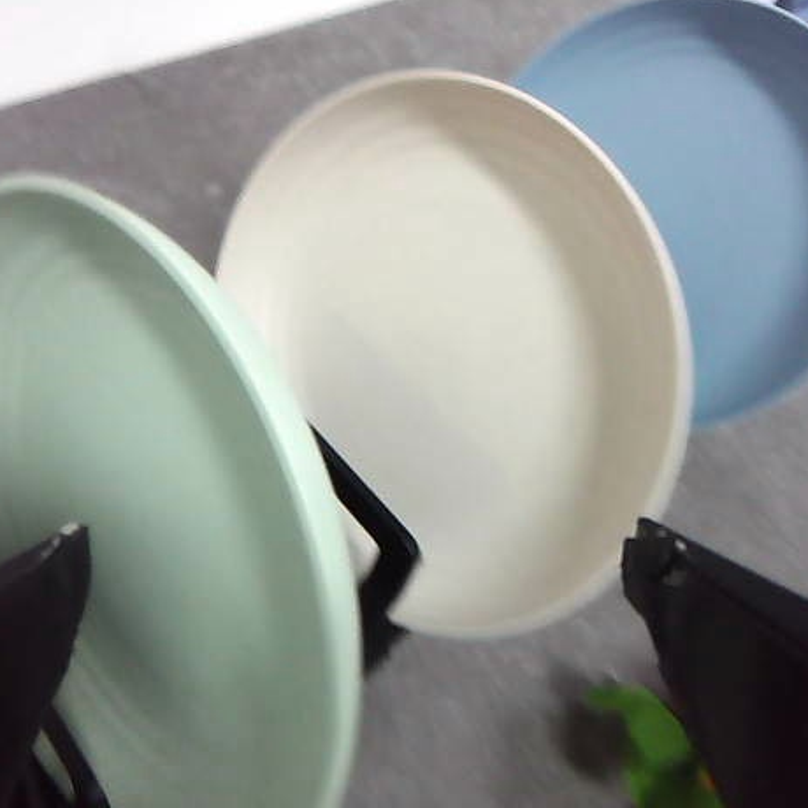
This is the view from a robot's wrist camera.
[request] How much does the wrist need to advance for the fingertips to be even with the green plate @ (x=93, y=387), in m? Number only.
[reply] 0.103
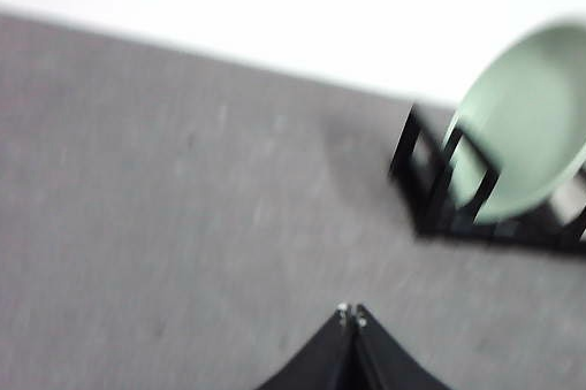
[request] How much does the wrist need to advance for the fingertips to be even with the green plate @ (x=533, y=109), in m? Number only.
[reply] 0.407
